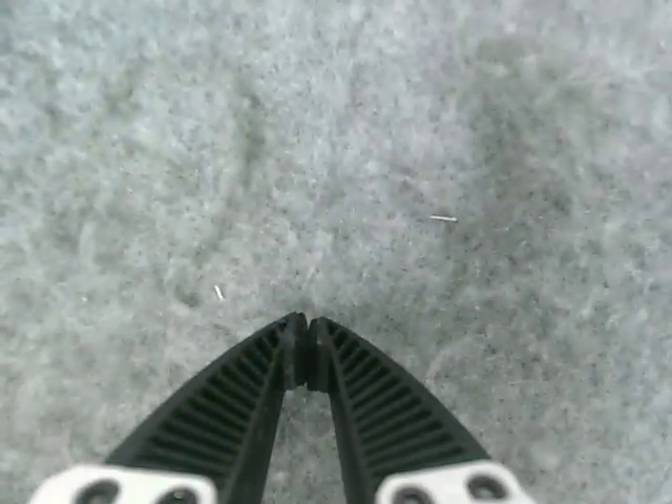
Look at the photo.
measured depth of point x=63, y=319 = 126mm
3D distance between point x=43, y=394 and point x=495, y=210 = 134mm
point x=43, y=394 distance to camera = 126mm
point x=495, y=210 distance to camera = 141mm
point x=530, y=72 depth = 141mm
Euclidean point x=530, y=72–point x=63, y=319 = 148mm
